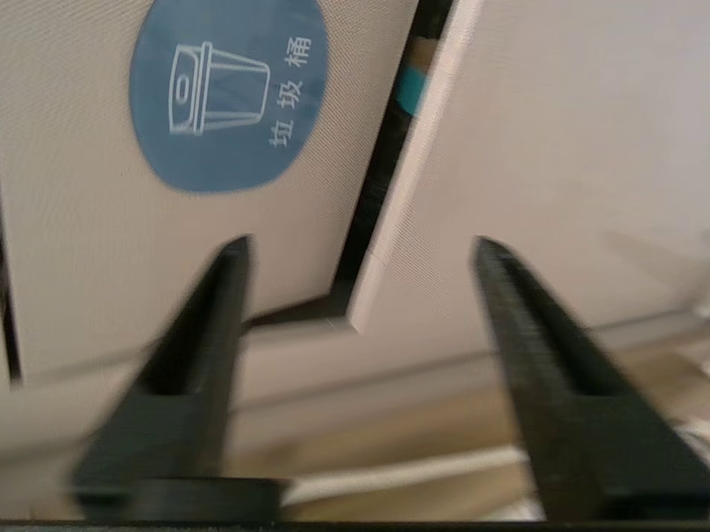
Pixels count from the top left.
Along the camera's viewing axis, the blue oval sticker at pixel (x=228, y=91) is 0.210 meters out.
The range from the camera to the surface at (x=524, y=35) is 0.272 meters.
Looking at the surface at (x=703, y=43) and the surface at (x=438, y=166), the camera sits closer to the surface at (x=438, y=166).
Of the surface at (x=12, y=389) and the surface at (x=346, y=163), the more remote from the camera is the surface at (x=346, y=163).
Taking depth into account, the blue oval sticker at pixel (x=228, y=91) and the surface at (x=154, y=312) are 0.120 meters apart.
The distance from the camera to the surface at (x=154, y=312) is 0.249 meters.
